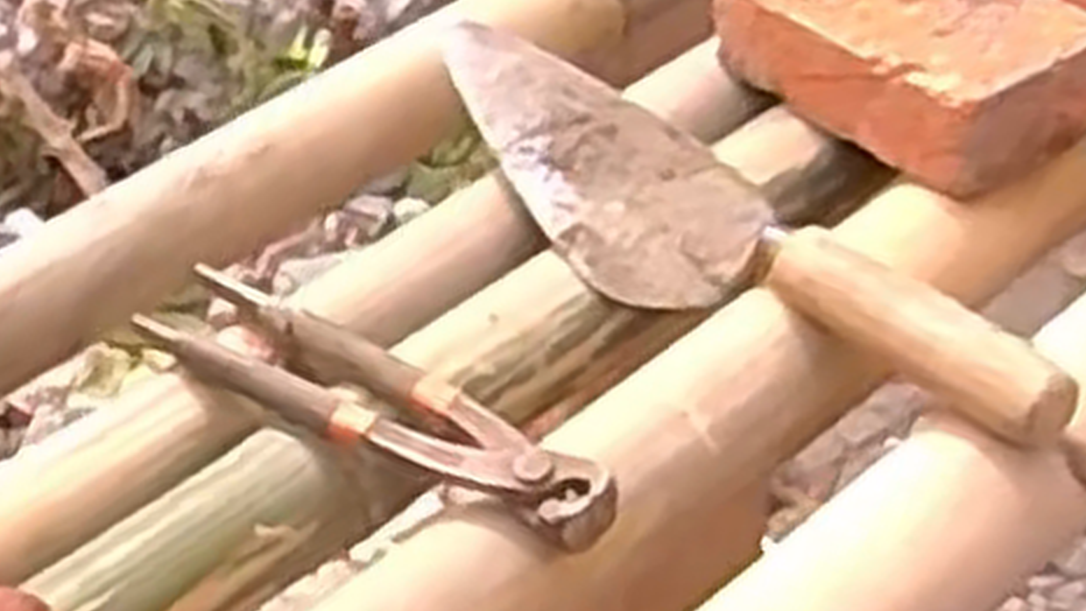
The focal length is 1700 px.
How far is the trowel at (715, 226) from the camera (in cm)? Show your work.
Endpoints: (446, 58), (1059, 438)
Actual size ≈ 28.1 cm
Size in pixels = √((1059 − 446)² + (438 − 58)²) = 721 px
Distance = focal length × actual size ÷ size in pixels = 1700 × 28.1 ÷ 721 = 66.3 cm
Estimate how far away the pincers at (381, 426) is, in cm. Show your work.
Endpoints: (141, 318), (599, 534)
Actual size ≈ 18.6 cm
Size in pixels = √((599 − 141)² + (534 − 318)²) = 506 px
Distance = focal length × actual size ÷ size in pixels = 1700 × 18.6 ÷ 506 = 62.5 cm
